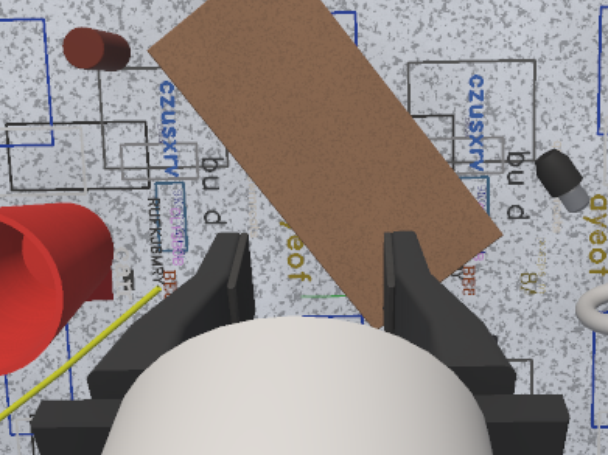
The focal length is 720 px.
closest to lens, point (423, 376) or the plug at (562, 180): point (423, 376)
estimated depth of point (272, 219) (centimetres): 41.0
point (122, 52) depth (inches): 15.2
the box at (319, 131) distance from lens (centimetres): 37.2
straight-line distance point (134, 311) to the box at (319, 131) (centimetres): 15.2
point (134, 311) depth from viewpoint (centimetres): 42.4
